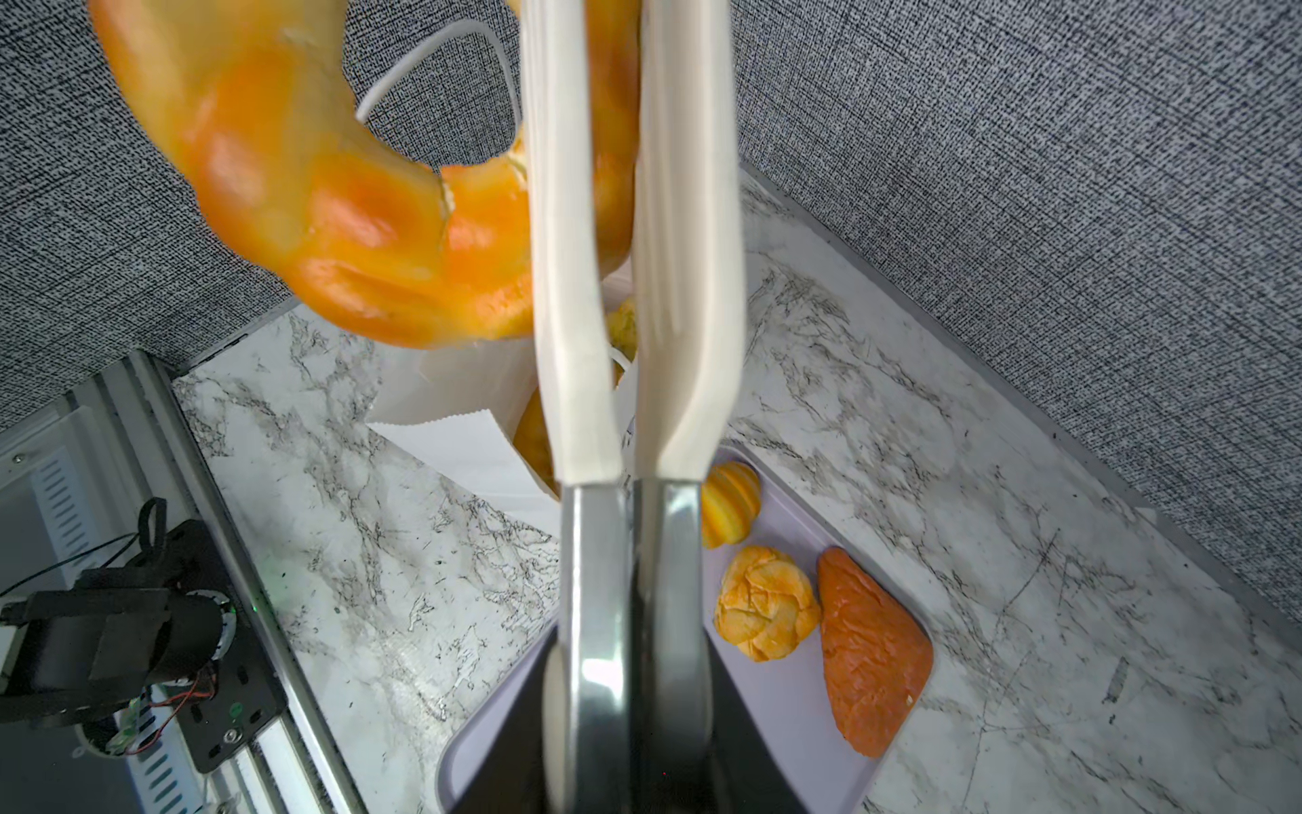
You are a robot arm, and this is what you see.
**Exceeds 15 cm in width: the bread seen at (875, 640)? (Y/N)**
N

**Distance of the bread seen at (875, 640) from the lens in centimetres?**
Looks like 37.4 cm.

